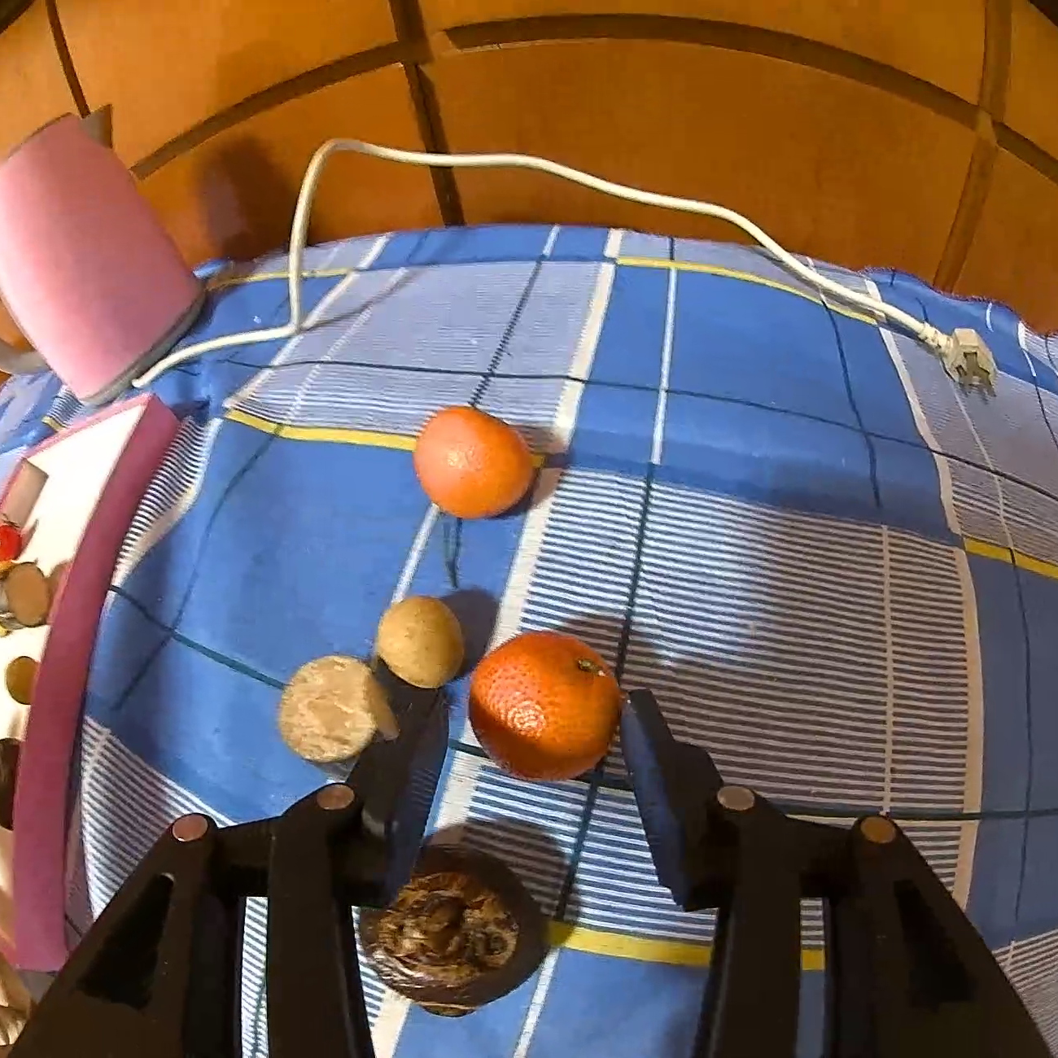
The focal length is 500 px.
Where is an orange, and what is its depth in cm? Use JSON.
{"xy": [544, 696], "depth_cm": 10.9}
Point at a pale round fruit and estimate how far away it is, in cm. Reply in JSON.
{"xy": [417, 640], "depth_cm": 13.8}
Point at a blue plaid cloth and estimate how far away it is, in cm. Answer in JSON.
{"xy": [910, 596], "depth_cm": 14.4}
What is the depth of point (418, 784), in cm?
8.8
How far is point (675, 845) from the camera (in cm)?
7.0
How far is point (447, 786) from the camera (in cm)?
13.4
